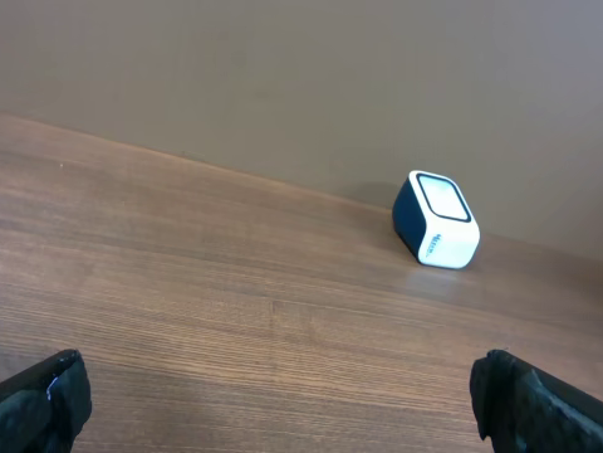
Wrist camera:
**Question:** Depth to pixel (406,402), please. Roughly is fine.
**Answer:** Approximately 338 millimeters

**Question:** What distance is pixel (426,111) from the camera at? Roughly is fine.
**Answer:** Approximately 603 millimeters

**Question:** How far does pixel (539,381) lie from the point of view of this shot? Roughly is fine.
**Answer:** Approximately 78 millimeters

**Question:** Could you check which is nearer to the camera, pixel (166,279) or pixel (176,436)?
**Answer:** Pixel (176,436)

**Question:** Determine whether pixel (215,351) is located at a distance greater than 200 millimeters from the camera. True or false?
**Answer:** True

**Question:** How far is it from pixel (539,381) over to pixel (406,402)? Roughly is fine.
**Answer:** Approximately 287 millimeters

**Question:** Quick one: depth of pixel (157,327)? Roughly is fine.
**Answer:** Approximately 320 millimeters

